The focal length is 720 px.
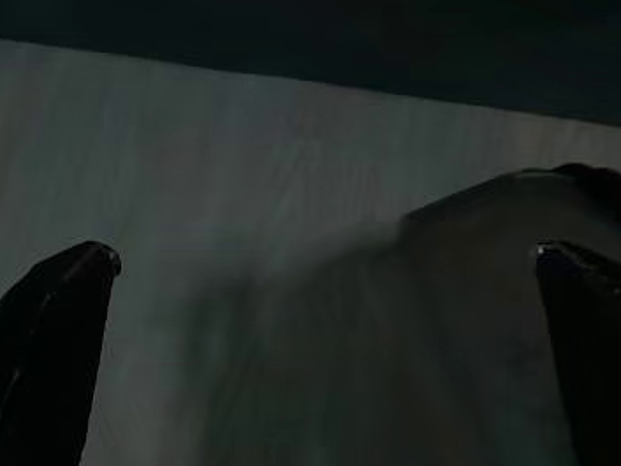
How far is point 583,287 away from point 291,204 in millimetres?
411

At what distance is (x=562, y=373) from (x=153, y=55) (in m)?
0.467

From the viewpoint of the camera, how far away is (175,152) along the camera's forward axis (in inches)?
20.97

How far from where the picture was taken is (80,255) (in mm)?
103

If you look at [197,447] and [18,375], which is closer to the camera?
[18,375]

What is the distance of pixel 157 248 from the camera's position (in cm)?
51.6

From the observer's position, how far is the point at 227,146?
0.525 meters

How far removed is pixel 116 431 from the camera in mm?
491

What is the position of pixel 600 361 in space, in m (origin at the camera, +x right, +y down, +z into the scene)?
(0.036, 0.016, 0.093)

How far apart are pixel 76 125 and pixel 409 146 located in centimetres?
26.0

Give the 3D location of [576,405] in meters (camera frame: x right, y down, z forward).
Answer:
(0.036, 0.023, 0.100)

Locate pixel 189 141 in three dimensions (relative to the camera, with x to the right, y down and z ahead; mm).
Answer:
(-91, -69, 533)

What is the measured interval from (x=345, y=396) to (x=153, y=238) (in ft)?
0.584

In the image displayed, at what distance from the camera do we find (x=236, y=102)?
0.532 metres

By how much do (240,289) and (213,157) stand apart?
0.101m

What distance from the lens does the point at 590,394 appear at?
0.096 meters

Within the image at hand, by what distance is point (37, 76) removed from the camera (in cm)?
57.6

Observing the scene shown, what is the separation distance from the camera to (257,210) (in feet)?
1.671

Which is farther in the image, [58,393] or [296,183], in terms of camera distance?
[296,183]

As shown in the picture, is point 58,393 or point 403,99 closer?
point 58,393

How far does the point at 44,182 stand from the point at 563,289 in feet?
1.656
